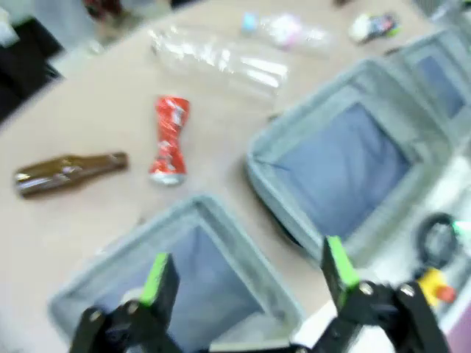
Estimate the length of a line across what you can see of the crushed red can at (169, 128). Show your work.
Physical size: about 12.5 cm
Edges: (167, 185), (171, 96)
Size in the image = sqrt((171 - 167)^2 + (185 - 96)^2) = 89 px
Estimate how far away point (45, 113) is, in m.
0.385
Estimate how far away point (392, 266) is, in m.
0.540
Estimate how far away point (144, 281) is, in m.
0.349
